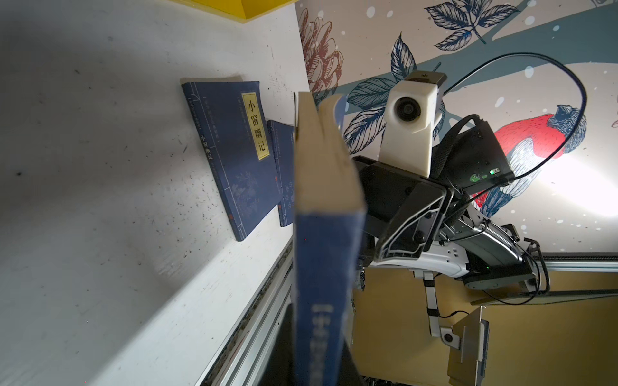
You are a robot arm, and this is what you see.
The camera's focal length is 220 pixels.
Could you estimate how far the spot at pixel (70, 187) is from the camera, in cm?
Roughly 14.3 cm.

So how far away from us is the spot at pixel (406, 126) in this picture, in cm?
Roughly 19.1 cm.

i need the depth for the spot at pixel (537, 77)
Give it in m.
Roughly 0.524 m.

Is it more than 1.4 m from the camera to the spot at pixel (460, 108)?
No.

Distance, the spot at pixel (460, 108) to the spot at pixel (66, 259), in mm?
Roughly 771 mm.

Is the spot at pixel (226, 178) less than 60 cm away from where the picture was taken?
Yes.

